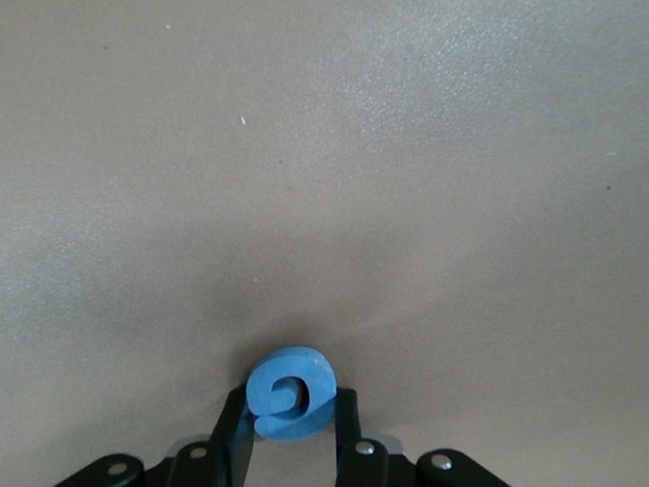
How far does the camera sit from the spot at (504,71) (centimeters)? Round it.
Roughly 15 centimeters.

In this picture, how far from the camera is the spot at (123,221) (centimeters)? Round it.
It's about 15 centimeters away.

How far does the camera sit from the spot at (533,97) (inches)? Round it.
6 inches or so.

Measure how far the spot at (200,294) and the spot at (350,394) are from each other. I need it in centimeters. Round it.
approx 6 centimeters

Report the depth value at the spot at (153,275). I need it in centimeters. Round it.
I'd say 15 centimeters.

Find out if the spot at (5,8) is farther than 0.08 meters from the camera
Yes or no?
Yes

